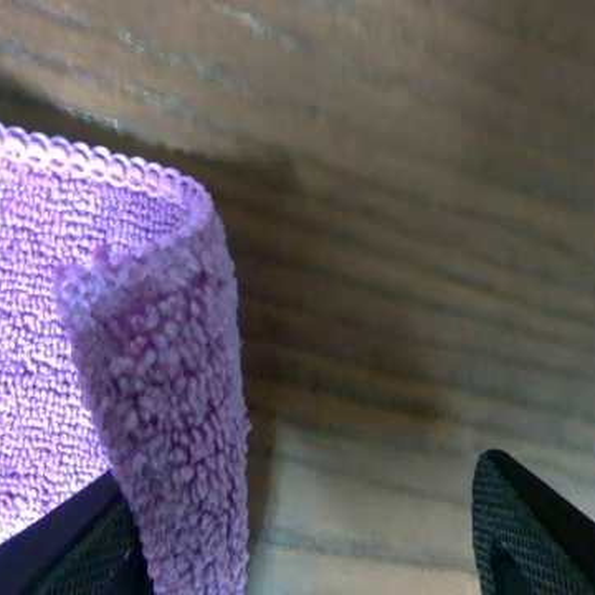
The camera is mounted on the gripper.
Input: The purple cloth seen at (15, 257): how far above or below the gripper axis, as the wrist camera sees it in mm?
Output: 40 millimeters up.
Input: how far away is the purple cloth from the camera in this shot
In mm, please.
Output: 88 millimeters.
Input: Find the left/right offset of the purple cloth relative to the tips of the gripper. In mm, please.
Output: 51 millimeters to the left.
